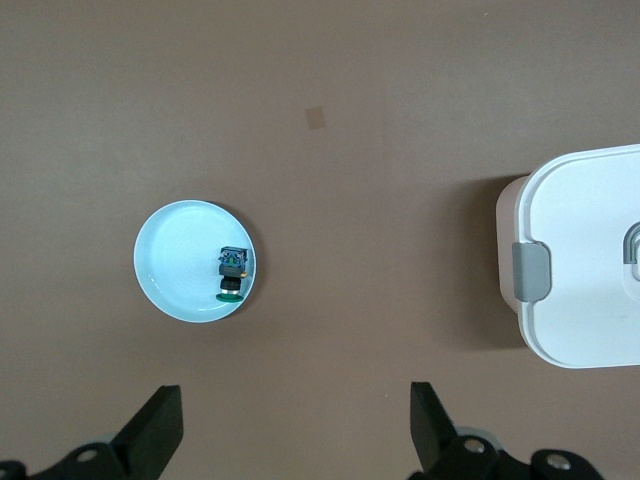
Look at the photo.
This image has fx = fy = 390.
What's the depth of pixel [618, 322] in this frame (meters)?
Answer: 0.405 m
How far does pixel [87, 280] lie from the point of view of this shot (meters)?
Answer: 0.605 m
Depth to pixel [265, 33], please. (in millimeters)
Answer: 534 mm
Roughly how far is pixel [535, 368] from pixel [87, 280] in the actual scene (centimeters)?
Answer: 70.3 cm
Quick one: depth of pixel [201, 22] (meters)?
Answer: 0.537 m
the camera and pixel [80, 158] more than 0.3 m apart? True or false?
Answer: true
